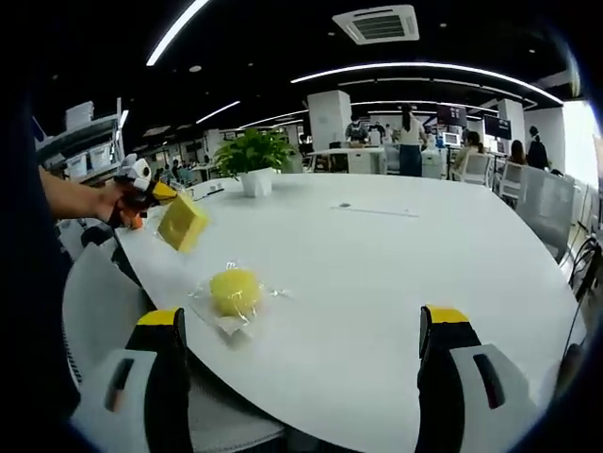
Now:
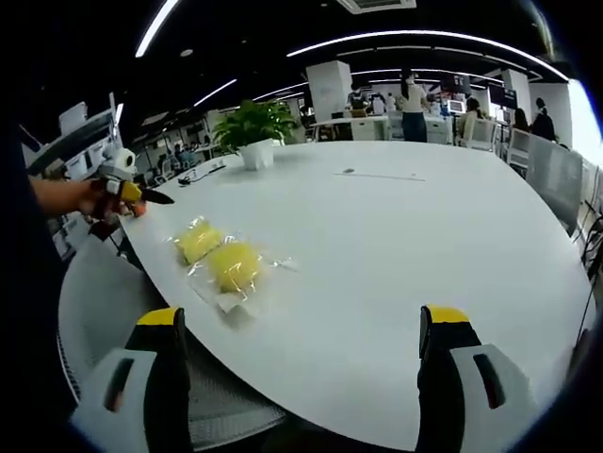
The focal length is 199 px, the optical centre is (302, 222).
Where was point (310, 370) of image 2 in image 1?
[307, 388]
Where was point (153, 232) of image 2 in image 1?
[150, 248]
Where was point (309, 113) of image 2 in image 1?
[307, 141]
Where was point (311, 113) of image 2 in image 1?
[309, 141]
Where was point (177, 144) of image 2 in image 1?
[175, 160]
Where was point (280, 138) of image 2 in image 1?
[279, 167]
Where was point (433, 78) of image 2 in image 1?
[430, 110]
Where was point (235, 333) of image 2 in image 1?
[235, 353]
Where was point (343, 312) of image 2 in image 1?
[337, 338]
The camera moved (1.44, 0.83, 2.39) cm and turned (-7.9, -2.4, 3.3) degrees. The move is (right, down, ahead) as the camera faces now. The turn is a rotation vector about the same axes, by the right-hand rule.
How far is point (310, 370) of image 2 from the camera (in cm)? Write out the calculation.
Match in image 1: (307, 388)
Lens distortion: too large to triangulate
Estimated depth ≈ 15.4 cm
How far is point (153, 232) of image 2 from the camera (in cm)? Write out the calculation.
Match in image 1: (150, 248)
Lens distortion: too large to triangulate
Estimated depth ≈ 53.1 cm
